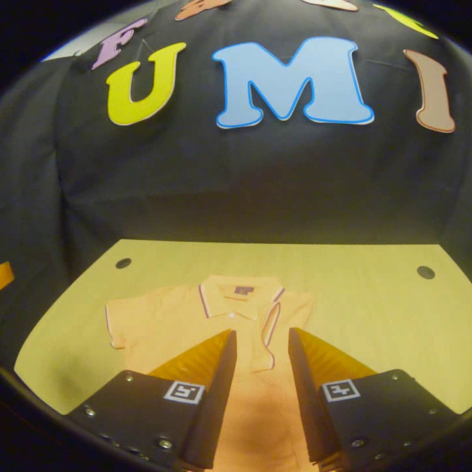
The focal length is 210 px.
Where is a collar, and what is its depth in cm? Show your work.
Location: (259, 290)
Endpoints: (200, 297), (277, 298)
Size in the image = √((277 − 200)² + (298 − 297)²) = 77 px
True size ≈ 15.8 cm
Distance from the camera = focal length × true size ÷ size in the image = 210 × 15.8 ÷ 77 = 43.1 cm
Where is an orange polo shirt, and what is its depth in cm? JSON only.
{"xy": [160, 322], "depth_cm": 35.5}
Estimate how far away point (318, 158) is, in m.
0.445
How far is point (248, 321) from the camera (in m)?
0.359
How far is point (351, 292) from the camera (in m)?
0.413
